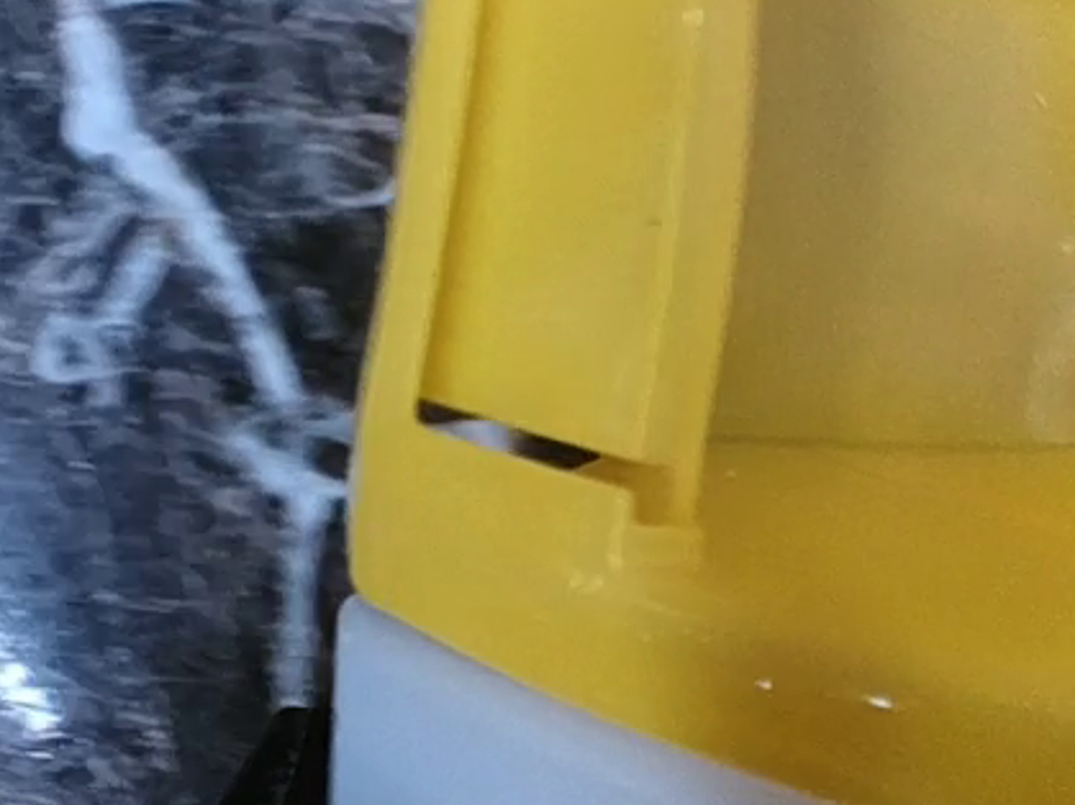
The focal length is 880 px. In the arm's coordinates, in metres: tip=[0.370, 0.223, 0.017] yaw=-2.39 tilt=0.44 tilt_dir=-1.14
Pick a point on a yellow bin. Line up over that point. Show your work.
Yellow bin: at (845, 175)
Going straight down, the gripper lands at: (443, 735)
Error right in the image ~ 0.048 m
Error up in the image ~ 0.066 m
Image right, in the arm's axes = (cos(yaw), sin(yaw)) = (cos(-2.39), sin(-2.39)) = (-0.731, -0.683)
Image up, in the arm's axes = (-sin(yaw), cos(yaw)) = (0.683, -0.731)
Move = error right * image right + error up * image up = 0.048 * (-0.731, -0.683) + 0.066 * (0.683, -0.731) = (0.010, -0.081) m
Target = tip + move = (0.370, 0.223) + (0.010, -0.081) = (0.380, 0.142) m
Length of the move = sqrt(0.010**2 + (-0.081)**2) = 0.082 m
Lined up to begin with (within 0.02 m)? 0.082 >= 0.02, so no
